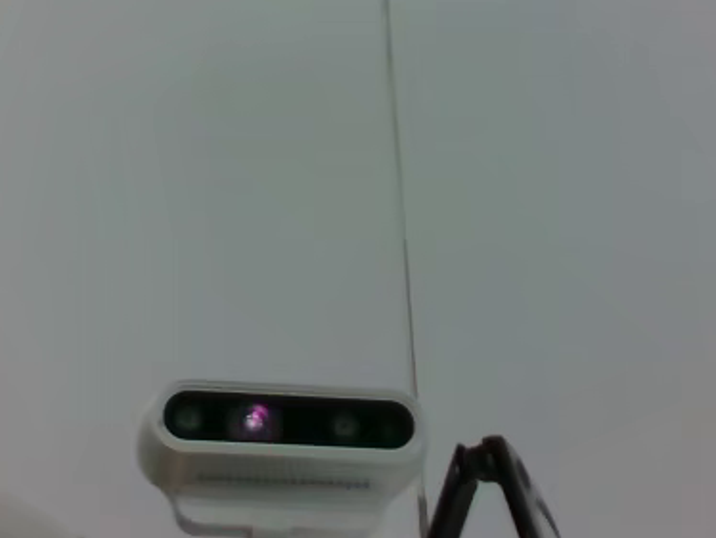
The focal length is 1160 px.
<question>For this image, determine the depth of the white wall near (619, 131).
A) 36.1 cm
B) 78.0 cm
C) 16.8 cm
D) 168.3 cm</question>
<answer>B) 78.0 cm</answer>
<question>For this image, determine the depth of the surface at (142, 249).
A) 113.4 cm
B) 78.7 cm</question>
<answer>B) 78.7 cm</answer>
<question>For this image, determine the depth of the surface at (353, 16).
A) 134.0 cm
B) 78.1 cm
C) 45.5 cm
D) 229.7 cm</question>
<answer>B) 78.1 cm</answer>
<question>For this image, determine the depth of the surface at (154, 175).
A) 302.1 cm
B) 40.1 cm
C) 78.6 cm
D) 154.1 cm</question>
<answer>C) 78.6 cm</answer>
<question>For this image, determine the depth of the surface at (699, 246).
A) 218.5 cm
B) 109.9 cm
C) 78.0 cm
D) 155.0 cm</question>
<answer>C) 78.0 cm</answer>
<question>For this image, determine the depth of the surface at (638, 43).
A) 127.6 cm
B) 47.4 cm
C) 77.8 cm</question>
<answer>C) 77.8 cm</answer>
